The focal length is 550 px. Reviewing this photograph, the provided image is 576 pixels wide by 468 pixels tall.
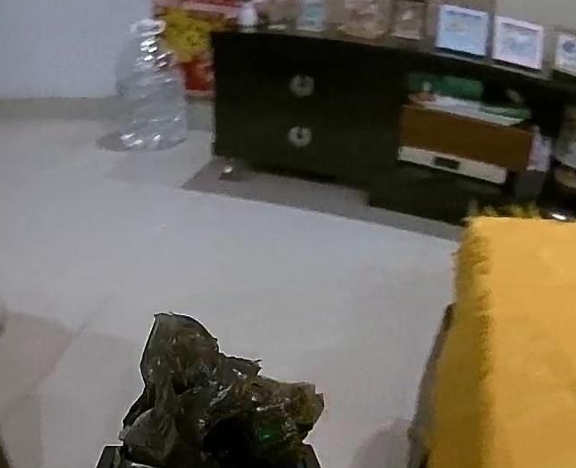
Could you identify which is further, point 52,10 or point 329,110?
point 52,10

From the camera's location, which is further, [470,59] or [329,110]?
[329,110]

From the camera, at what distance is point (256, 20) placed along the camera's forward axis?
144.9cm

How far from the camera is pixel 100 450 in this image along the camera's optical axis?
2.412 ft

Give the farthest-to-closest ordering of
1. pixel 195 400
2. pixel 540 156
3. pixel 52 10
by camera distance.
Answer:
pixel 52 10, pixel 540 156, pixel 195 400

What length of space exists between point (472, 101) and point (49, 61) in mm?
1658

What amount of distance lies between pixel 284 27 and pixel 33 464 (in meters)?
1.21

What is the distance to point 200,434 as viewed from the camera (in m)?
0.10

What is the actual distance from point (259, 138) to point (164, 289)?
0.56 meters

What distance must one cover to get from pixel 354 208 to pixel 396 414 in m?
0.72

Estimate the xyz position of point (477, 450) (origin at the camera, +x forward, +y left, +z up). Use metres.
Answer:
(0.322, -0.128, -0.135)

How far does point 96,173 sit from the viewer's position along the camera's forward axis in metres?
1.63

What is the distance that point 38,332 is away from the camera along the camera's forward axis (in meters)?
0.96

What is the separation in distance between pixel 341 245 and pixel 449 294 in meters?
0.28

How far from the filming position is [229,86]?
1431 mm

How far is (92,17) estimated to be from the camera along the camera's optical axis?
1920mm

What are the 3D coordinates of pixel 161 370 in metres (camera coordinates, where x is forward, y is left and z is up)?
(0.105, 0.025, -0.027)

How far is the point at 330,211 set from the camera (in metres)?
1.44

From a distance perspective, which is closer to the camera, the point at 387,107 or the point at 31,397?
the point at 31,397

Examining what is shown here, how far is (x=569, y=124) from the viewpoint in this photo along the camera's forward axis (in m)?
1.40

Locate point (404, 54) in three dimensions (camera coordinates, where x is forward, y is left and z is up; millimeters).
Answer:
(1304, -298, 455)

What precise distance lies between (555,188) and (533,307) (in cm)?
122.9

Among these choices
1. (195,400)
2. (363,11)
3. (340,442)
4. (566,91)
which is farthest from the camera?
(363,11)
